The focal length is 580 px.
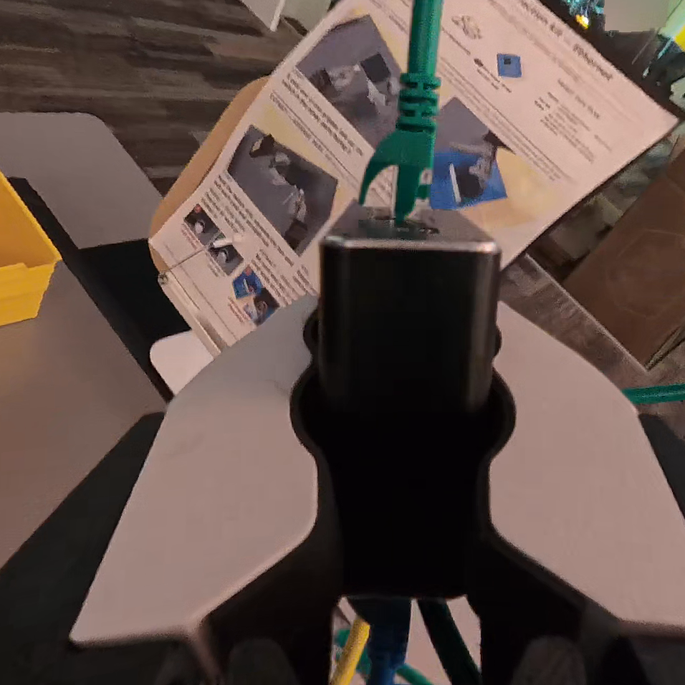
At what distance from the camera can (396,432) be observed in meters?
0.095

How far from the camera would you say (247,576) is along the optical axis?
70 millimetres

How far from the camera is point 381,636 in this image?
12.3 centimetres

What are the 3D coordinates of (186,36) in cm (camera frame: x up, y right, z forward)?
(145.7, -70.8, 286.5)

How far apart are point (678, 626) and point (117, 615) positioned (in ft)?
0.203

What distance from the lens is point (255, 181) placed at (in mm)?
561

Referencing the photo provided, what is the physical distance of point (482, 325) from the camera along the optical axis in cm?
8.8

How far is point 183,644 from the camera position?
0.065 m

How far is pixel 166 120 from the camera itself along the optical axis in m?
2.338

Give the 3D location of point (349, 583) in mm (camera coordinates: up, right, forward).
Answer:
(-44, 2, 107)

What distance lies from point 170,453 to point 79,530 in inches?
0.61

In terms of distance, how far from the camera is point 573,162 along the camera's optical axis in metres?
0.439

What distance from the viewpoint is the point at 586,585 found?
0.210ft

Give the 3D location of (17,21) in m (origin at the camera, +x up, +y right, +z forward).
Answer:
(1.221, -1.202, 2.367)
